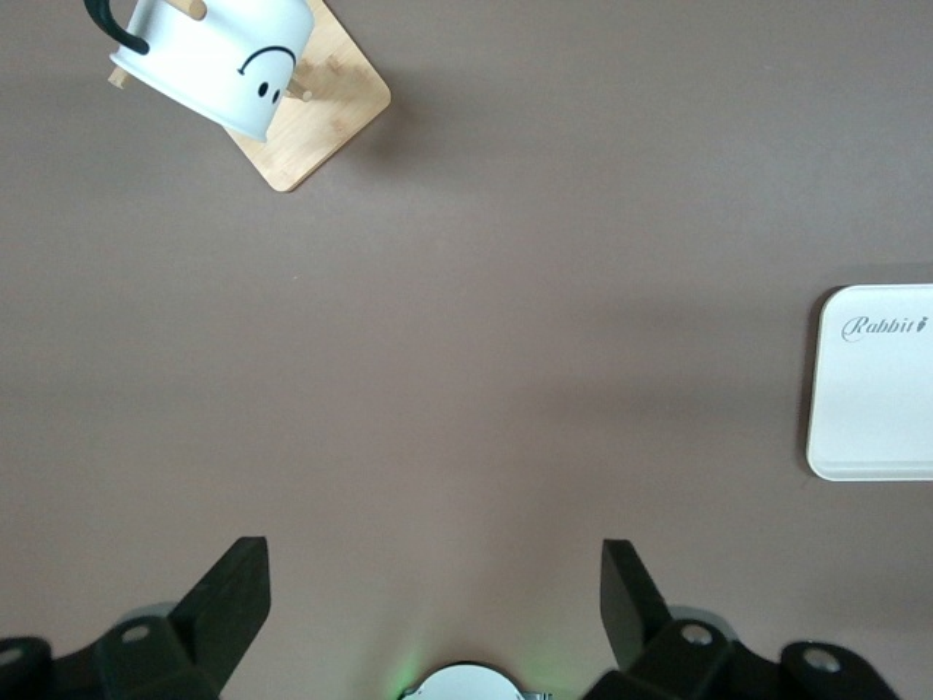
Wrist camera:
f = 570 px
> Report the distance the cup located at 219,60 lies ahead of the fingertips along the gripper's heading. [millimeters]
~172 mm
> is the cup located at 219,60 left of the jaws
yes
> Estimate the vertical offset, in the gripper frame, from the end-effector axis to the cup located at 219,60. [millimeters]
up 215 mm
